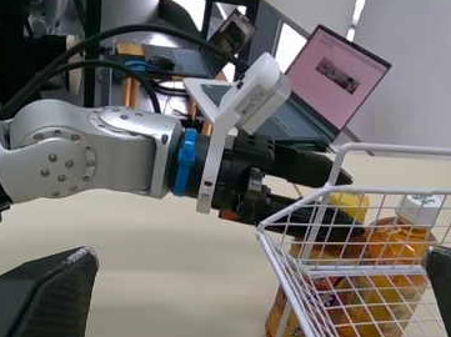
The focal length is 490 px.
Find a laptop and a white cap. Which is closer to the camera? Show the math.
Laptop: pixel (334, 74), depth ~ 123.7 cm
White cap: pixel (420, 209), depth ~ 35.3 cm
Depths: 35.3 < 123.7
Answer: white cap
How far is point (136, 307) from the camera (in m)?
0.42
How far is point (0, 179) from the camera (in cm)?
31.3
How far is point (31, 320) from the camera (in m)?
0.07
